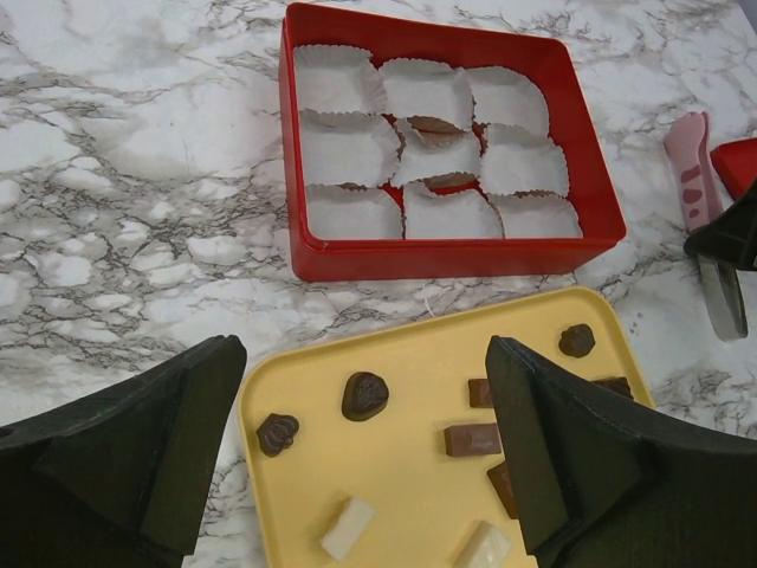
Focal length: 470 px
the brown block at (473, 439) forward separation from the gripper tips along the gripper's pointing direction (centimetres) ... 4
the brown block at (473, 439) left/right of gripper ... right
